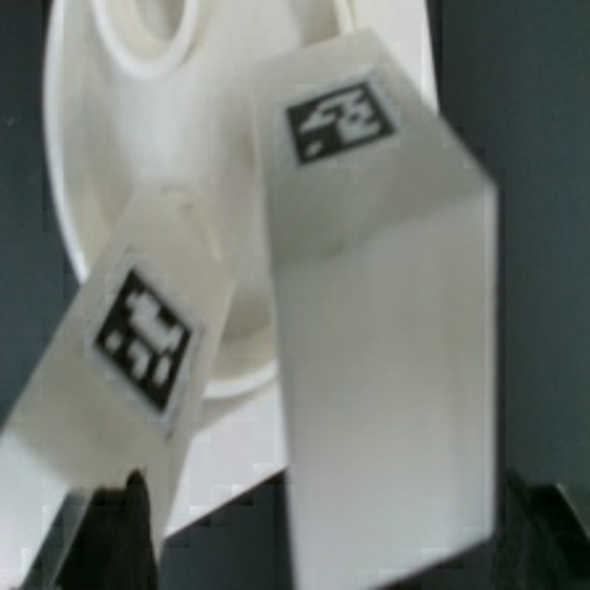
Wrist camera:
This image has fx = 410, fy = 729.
How far off is the surface at (x=364, y=283) from the surface at (x=385, y=456)? Answer in a sentence.
I'd say 0.8 inches.
Work out how far the surface at (x=272, y=406) is from the camera's viewpoint. Tell me briefly.
Roughly 6.3 inches from the viewpoint.
Is the surface at (x=201, y=248) or is the surface at (x=385, y=456) the farther one from the camera? Tell me briefly.
Looks like the surface at (x=201, y=248).
